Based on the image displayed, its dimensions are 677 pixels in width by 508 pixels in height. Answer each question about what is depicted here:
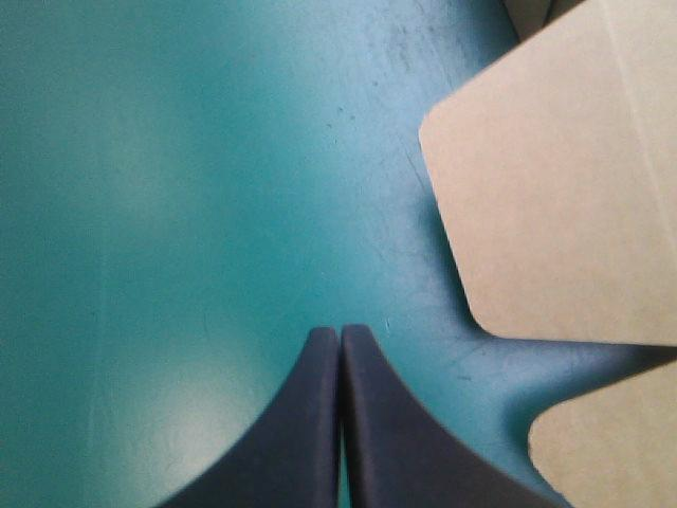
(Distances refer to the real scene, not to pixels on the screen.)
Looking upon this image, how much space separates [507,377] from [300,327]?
0.12 metres

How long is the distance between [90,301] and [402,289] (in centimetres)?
20.7

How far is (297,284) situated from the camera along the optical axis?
33.1cm

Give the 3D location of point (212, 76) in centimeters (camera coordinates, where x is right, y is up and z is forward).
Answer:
(-8.8, 10.8, 37.6)

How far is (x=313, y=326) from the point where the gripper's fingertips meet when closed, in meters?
0.21

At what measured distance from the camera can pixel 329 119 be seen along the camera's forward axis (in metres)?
0.35

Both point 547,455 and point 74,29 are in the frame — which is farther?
point 74,29

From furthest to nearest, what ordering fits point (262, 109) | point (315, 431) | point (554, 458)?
point (262, 109) → point (554, 458) → point (315, 431)

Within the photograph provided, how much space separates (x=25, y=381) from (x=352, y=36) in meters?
0.32

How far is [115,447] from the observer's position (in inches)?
12.86

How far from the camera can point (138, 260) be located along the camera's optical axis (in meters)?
0.35

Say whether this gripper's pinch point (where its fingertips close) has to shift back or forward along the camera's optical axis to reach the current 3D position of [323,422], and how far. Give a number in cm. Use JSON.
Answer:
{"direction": "back", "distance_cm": 4.1}

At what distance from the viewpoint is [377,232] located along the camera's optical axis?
1.083ft

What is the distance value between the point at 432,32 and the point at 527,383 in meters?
0.23

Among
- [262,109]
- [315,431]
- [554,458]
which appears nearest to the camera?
[315,431]

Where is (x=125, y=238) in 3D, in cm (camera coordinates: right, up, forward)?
(-14.2, -0.7, 35.9)

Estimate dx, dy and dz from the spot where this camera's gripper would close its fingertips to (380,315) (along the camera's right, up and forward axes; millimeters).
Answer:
(26, -22, 198)

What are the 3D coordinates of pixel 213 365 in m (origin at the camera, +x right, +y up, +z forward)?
(-0.076, -0.086, 0.328)

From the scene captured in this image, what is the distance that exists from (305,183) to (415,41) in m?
0.12

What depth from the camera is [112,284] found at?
0.35 m

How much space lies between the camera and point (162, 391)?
1.082ft

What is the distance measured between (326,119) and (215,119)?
0.08 m

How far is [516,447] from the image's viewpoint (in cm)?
29.0

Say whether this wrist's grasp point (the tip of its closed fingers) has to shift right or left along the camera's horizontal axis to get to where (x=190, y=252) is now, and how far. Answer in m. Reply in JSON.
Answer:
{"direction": "left", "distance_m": 0.097}

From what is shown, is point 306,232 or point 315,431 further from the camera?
point 306,232

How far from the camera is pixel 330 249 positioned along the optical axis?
33.3 centimetres

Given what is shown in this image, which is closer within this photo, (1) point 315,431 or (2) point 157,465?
(1) point 315,431
